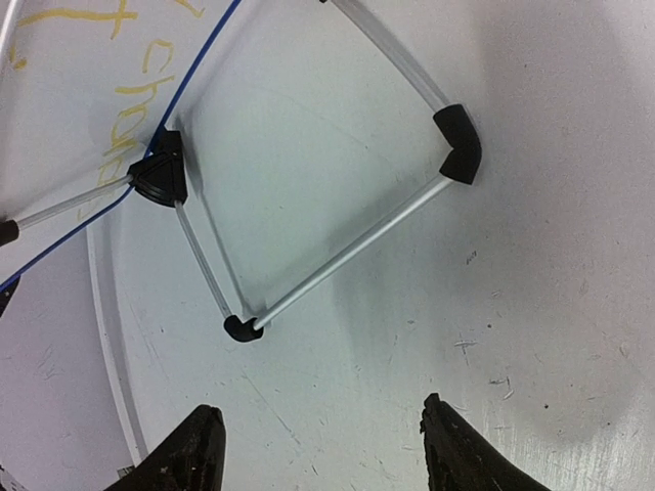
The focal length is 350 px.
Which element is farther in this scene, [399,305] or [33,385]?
[33,385]

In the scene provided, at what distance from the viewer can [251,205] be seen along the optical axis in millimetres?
187

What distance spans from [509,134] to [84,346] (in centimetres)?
67.6

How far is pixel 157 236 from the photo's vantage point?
285mm

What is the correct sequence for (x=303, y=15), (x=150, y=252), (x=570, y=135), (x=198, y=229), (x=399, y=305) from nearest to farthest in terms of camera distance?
(x=570, y=135)
(x=399, y=305)
(x=303, y=15)
(x=198, y=229)
(x=150, y=252)

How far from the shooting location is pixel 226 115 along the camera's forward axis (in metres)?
0.200

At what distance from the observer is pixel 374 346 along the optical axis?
13.9 centimetres

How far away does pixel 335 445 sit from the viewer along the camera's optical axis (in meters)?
0.158

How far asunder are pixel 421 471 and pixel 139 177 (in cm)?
22.2

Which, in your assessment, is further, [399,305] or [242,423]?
[242,423]

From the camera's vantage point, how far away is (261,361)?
0.631ft

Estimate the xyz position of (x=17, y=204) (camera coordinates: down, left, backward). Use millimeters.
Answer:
(-20, 143, -123)

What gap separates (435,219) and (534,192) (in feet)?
0.117

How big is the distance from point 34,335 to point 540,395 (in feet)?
2.237

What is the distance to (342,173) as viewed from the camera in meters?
0.144

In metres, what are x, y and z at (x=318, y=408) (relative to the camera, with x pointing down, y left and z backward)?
(0.081, 0.001, -0.163)

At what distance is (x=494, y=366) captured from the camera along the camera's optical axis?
10.4 centimetres
